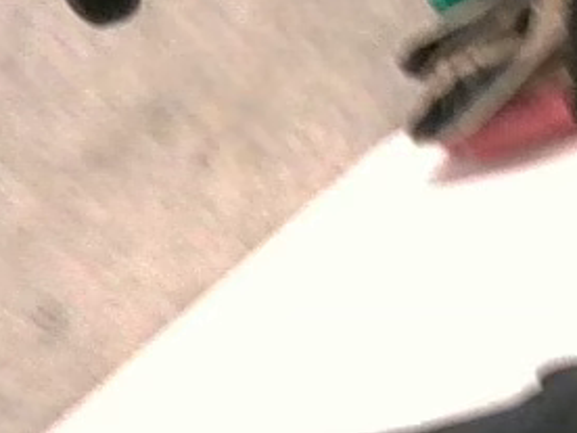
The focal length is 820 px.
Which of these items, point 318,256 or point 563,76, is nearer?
point 563,76

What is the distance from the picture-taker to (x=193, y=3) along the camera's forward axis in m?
0.823

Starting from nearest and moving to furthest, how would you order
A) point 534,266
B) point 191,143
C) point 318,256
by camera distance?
point 534,266, point 318,256, point 191,143

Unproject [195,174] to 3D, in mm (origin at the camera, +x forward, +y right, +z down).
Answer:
(793, -84, -40)

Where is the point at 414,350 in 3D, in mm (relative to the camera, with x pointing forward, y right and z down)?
(414, 64, 68)

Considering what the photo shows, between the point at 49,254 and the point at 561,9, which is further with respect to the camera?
the point at 49,254

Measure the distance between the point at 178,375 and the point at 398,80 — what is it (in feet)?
1.643

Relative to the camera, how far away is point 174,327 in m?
0.745

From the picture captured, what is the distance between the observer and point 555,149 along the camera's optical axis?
0.558m

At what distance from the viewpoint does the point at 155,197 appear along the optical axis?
2.511 feet

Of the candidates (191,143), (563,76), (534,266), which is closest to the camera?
(534,266)

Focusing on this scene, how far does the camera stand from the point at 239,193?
817 millimetres

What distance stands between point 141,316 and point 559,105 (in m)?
0.401

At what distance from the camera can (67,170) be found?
0.723 metres

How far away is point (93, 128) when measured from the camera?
74.3cm

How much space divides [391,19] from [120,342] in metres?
0.503

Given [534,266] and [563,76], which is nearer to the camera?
[534,266]

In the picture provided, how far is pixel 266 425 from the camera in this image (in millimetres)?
439

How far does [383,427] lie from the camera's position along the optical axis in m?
0.364

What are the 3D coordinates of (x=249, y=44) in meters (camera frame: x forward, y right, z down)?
(0.853, -0.037, -0.176)

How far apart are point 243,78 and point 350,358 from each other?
0.454 m

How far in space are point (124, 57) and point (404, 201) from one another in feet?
0.962

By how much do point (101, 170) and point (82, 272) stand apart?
90 mm
